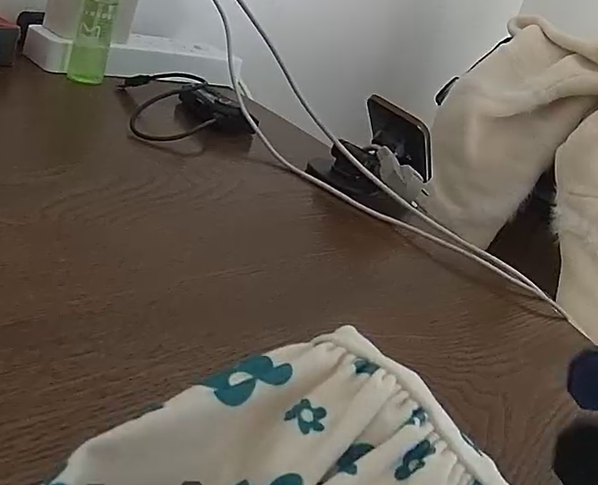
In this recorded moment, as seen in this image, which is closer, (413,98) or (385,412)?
(385,412)

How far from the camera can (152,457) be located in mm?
159

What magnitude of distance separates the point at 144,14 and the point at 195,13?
6.9cm

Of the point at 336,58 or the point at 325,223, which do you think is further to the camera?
the point at 336,58

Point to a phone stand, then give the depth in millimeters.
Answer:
(383, 161), 514 millimeters

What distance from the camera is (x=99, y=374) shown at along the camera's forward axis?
0.751 feet

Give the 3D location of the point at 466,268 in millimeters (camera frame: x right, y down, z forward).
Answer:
(121, 16, 471)

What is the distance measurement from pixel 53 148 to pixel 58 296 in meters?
0.17

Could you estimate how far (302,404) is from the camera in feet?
0.60

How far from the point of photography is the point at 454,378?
12.87 inches

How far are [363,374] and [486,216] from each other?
2.374 ft

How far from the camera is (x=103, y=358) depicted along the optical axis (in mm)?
238

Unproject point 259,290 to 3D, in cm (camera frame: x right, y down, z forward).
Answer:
(-2.0, 2.4, 32.8)

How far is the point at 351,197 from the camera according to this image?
0.50 meters

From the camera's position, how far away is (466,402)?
1.024 ft

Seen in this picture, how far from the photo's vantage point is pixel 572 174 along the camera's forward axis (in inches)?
30.09

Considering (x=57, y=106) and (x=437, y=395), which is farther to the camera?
(x=57, y=106)

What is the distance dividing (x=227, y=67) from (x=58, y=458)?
0.56m

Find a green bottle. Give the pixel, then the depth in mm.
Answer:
[94,29], 534 mm
